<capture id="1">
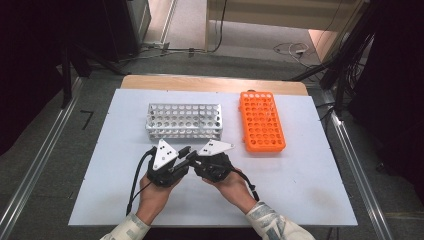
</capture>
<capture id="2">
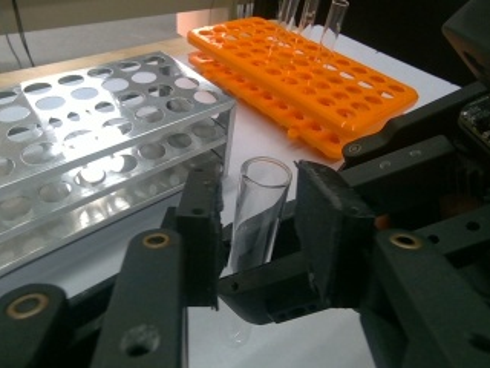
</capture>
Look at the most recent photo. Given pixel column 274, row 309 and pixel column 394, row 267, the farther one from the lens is pixel column 274, row 309.
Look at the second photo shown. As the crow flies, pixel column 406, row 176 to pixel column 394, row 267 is 6.4cm.
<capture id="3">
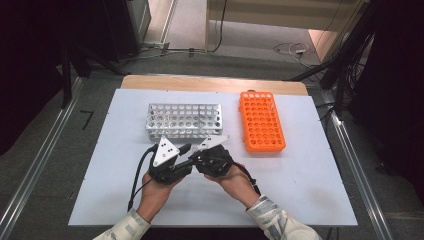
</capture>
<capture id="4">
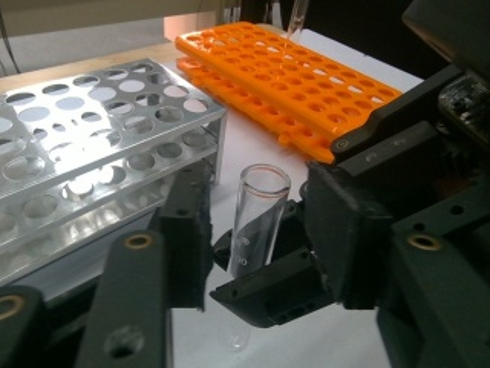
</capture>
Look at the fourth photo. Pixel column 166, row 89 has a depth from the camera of 24.5cm.
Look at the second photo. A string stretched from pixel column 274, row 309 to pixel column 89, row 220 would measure 15.4cm.
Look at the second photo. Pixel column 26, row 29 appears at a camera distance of 122.8cm.
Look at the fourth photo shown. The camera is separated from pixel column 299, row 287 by 10.9cm.
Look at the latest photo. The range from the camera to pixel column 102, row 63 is 46.0cm.
